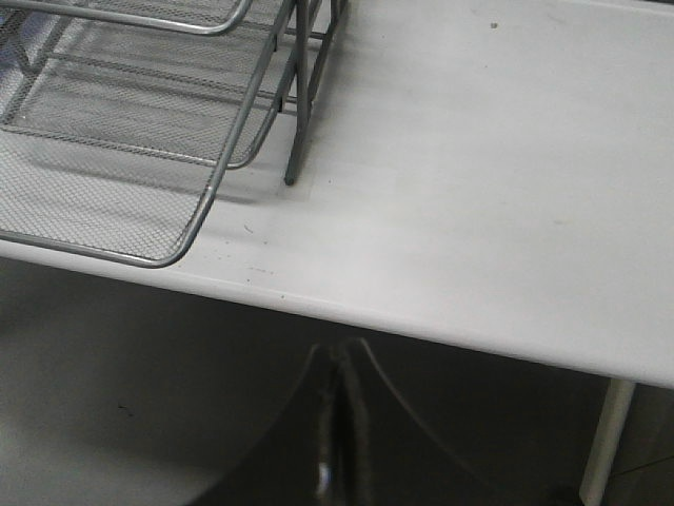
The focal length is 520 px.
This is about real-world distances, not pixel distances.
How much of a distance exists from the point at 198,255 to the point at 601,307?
329 millimetres

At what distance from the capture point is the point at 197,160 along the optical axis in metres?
0.43

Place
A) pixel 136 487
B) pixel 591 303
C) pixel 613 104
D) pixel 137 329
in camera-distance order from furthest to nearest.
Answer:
pixel 137 329, pixel 136 487, pixel 613 104, pixel 591 303

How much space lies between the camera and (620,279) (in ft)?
1.41

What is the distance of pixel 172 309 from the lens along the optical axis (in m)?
1.18

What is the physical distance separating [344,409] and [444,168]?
42.6 centimetres

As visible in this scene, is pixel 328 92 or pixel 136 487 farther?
pixel 136 487

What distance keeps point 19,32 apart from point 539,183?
1.684 ft

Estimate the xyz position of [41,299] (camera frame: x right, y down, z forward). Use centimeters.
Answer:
(-67.4, 13.6, 120.8)

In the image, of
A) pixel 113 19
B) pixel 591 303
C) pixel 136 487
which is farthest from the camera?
pixel 136 487

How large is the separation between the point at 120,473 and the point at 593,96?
103.7cm

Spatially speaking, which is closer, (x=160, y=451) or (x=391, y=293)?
(x=391, y=293)

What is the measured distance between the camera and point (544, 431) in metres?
1.01

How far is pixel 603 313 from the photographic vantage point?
0.41 metres

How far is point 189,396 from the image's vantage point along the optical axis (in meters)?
1.10

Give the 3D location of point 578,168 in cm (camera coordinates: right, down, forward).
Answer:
(23.0, -6.8, 49.1)

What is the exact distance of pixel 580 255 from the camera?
44.0cm

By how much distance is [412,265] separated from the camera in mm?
433

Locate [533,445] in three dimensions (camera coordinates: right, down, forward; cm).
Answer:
(38.4, 39.3, 100.7)

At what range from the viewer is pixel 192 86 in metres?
0.54

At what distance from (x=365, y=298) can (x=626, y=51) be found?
42.8 cm

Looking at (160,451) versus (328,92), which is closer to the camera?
(328,92)

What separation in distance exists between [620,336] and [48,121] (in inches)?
21.48
